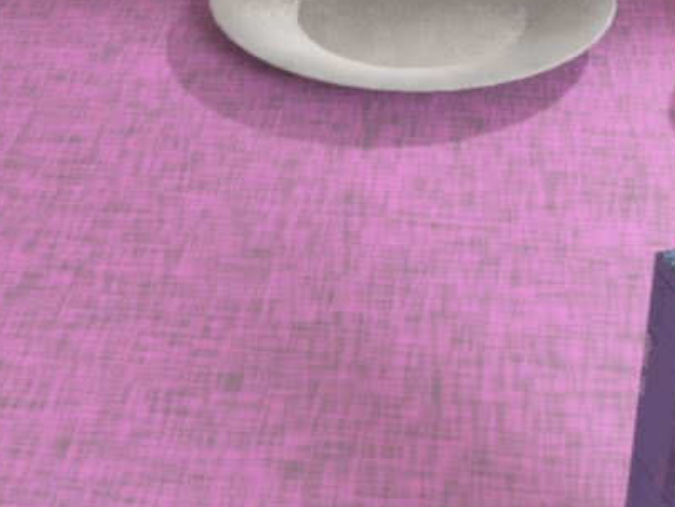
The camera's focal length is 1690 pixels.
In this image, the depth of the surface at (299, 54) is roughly 83.4 centimetres.
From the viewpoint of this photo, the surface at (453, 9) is 88.9 centimetres away.
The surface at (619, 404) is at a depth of 63.3 centimetres.
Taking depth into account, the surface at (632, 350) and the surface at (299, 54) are 25.9 centimetres apart.
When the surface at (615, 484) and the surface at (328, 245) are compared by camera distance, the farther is the surface at (328, 245).
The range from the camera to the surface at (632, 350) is 65.9 centimetres.
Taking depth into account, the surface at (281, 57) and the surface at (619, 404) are 27.8 centimetres apart.
